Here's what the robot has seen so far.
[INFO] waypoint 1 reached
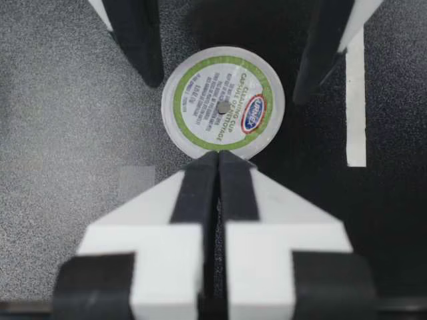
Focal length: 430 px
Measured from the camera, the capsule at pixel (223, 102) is 174 millimetres away.
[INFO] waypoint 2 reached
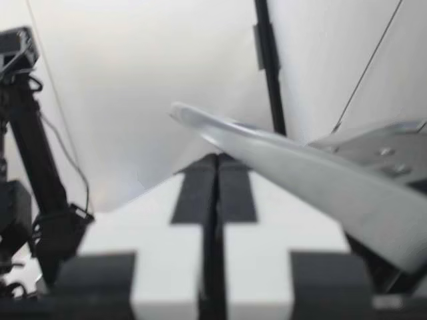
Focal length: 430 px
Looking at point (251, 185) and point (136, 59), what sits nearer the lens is point (251, 185).
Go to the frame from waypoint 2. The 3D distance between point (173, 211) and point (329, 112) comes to 593 millimetres.
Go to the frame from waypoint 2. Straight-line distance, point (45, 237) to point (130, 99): 393 millimetres.
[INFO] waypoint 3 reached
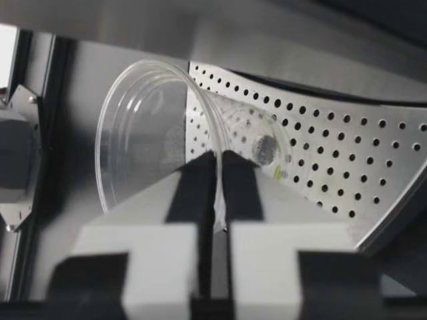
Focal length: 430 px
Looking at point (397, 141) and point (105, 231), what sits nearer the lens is point (105, 231).
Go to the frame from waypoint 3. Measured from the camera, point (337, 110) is 204 millimetres away.
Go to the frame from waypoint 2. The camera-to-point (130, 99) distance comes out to 896 millimetres.
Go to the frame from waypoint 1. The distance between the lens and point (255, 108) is 173 millimetres.
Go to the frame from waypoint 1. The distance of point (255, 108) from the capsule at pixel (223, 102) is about 13 millimetres.
